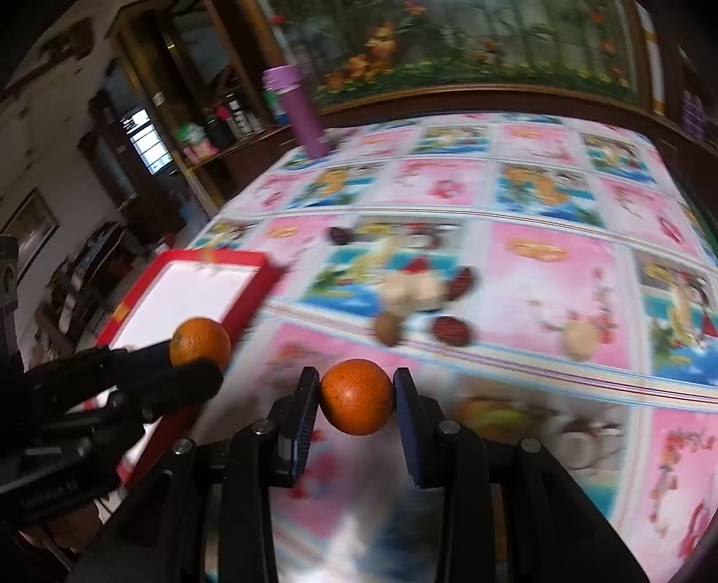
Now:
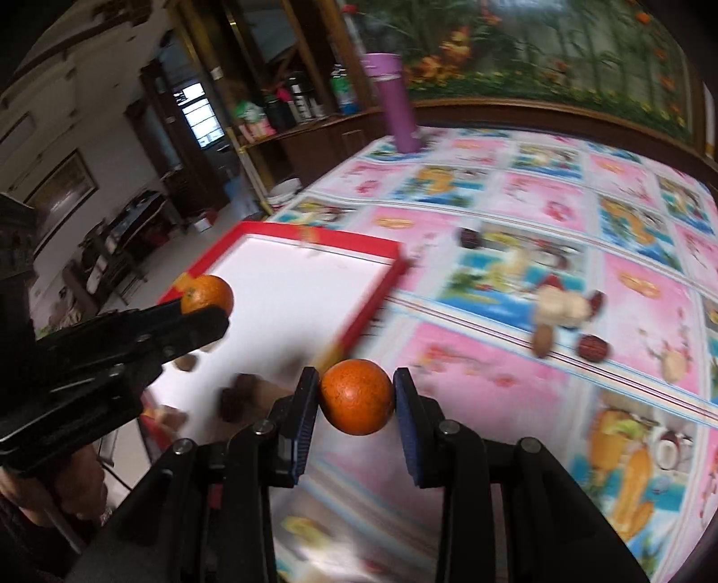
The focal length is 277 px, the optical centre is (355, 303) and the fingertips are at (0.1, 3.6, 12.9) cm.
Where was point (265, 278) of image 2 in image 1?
[178, 301]
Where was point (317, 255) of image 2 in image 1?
[216, 273]
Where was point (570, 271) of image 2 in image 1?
[443, 250]
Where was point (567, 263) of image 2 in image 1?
[441, 241]
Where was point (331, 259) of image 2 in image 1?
[225, 275]
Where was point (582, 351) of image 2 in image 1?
[438, 335]
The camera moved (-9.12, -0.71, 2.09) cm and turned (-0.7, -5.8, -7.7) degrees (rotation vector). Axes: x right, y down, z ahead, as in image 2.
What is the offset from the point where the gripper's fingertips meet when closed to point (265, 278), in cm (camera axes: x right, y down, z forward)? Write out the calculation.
Same point in image 1: (178, 301)
Lens distortion: too large to triangulate
Depth by eye ~ 30.3 cm
Right of the camera ~ -10.2 cm
Down from the camera ~ -2.8 cm
From the fingertips = (right, down, depth) - fingertips = (-10.2, -2.8, 30.3) - (0.1, 3.6, 12.9) = (-10.3, -6.4, 17.4) cm
Between the fingers? no
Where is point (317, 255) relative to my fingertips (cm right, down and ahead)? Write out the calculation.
Same point in image 1: (216, 273)
Lens distortion: too large to triangulate
Depth by eye ~ 30.7 cm
Right of the camera = (x - centre x) * depth / focal length = (317 - 355) * 30.7 / 277 = -4.2 cm
Down from the camera = (y - centre y) * depth / focal length = (255 - 303) * 30.7 / 277 = -5.3 cm
From the fingertips = (right, down, depth) - fingertips = (-4.2, -5.3, 30.7) - (0.1, 3.6, 12.9) = (-4.3, -8.9, 17.8) cm
Between the fingers? no
